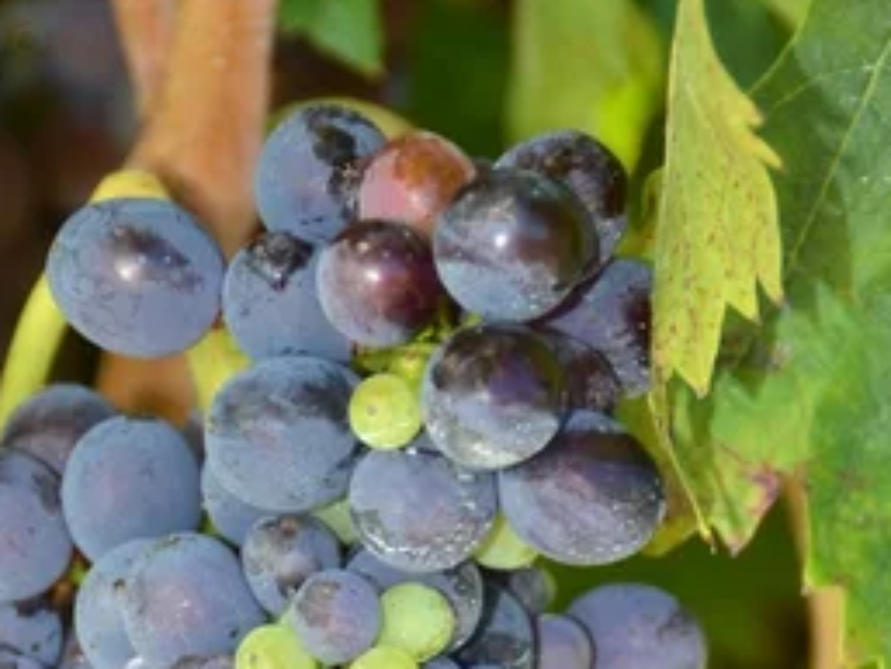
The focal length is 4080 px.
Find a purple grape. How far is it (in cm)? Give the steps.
Pixel: (136, 275)
Edge pixels: (53, 244), (216, 306)
Size in pixels = sqrt((216 - 53)^2 + (306 - 244)^2) = 174 px
Real size: about 1.7 cm
Distance = focal length * real size / size in pixels = 4080 * 1.7 / 174 = 39.9 cm
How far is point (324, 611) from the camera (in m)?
0.371
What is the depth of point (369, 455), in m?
0.373
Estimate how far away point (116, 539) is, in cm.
39.2
